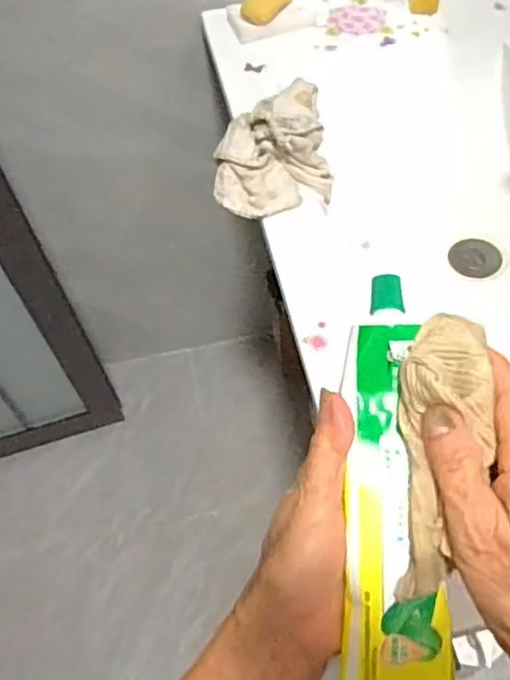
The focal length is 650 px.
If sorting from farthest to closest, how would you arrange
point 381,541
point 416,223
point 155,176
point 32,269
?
point 155,176 → point 32,269 → point 416,223 → point 381,541

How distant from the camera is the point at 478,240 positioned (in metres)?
0.786

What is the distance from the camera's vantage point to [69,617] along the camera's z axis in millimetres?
1257

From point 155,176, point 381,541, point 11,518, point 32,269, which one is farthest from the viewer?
point 11,518

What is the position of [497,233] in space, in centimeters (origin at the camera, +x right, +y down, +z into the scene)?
(29.5, -13.0, 78.8)

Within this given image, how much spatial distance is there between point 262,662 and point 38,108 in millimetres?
963

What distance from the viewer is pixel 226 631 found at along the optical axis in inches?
12.17

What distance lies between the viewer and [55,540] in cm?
132.4

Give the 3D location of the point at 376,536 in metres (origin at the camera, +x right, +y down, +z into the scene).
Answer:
(0.056, 0.091, 0.301)

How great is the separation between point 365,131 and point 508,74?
0.195m

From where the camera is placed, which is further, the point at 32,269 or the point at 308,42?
the point at 32,269

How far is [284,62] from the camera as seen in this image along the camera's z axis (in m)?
0.799

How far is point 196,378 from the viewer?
142.8cm

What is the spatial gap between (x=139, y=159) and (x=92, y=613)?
0.855m

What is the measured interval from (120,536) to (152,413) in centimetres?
26.0

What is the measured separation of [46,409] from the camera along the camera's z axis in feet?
4.440

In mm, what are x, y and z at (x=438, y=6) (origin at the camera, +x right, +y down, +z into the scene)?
(236, -430, 831)

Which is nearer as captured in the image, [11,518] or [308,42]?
[308,42]

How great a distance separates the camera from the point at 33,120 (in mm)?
1051

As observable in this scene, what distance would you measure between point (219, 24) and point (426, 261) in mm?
407

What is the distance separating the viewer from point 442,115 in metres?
0.823

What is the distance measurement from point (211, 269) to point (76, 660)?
0.793 meters

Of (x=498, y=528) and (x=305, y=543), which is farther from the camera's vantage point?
(x=305, y=543)
